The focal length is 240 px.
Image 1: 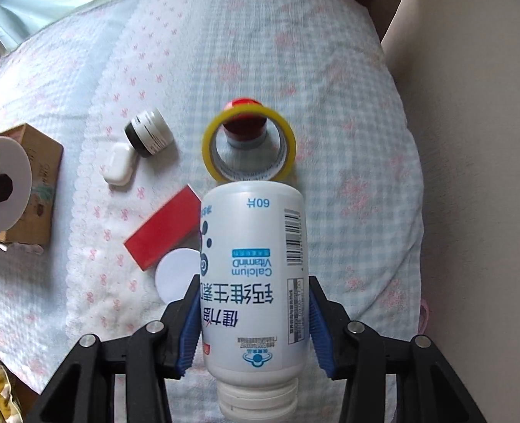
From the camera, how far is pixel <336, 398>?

254 mm

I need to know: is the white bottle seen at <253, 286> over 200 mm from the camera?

nope

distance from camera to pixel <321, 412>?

250 mm

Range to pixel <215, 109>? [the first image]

308 mm

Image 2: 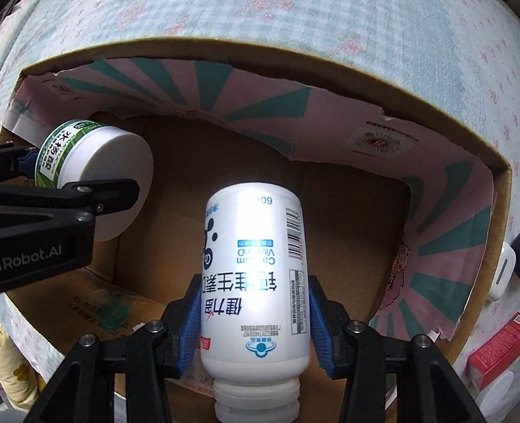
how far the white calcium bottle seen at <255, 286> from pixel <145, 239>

131 mm

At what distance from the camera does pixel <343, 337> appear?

71 mm

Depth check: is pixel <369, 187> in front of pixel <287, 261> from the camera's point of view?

nope

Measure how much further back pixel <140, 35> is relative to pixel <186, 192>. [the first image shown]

66 mm

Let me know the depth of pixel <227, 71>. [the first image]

316 mm

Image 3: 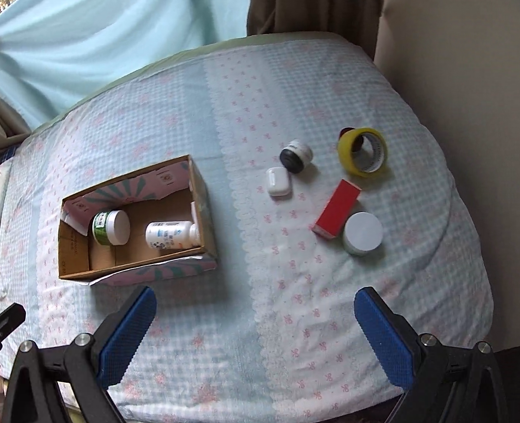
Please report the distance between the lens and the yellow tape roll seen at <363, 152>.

460 mm

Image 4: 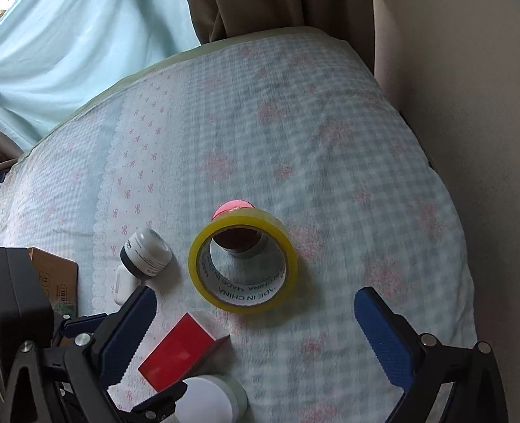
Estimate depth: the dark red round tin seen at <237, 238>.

228 mm

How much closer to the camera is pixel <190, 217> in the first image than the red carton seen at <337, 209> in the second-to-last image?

134 mm

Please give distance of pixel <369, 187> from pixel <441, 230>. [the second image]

62 mm

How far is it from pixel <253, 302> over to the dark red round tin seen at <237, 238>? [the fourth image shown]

64 mm

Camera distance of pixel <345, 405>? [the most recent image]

166 mm

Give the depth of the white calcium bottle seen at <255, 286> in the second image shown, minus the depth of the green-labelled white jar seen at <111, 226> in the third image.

-295 mm

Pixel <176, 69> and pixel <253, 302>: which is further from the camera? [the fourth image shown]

pixel <176, 69>

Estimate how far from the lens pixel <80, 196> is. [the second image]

75 mm

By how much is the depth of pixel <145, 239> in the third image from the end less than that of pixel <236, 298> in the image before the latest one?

207 mm

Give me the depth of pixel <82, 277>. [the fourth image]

303 mm

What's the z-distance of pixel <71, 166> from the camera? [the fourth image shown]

428 mm

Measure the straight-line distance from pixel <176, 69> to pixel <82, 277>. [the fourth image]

484 mm

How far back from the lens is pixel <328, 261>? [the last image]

236 mm

